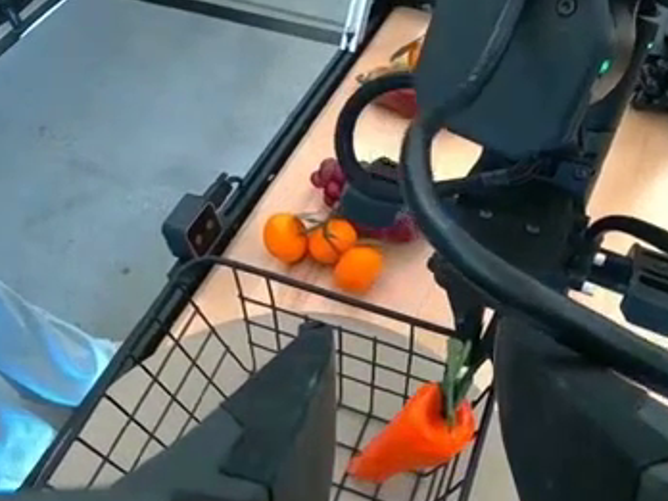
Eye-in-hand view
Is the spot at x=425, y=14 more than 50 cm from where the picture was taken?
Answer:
Yes
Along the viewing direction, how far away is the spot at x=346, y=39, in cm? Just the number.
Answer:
74.5
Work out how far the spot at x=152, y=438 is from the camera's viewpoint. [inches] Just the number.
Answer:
18.2
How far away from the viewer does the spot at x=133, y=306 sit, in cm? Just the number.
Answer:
144.6
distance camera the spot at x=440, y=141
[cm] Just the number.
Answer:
65.5
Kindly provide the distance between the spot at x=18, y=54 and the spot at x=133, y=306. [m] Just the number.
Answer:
1.183
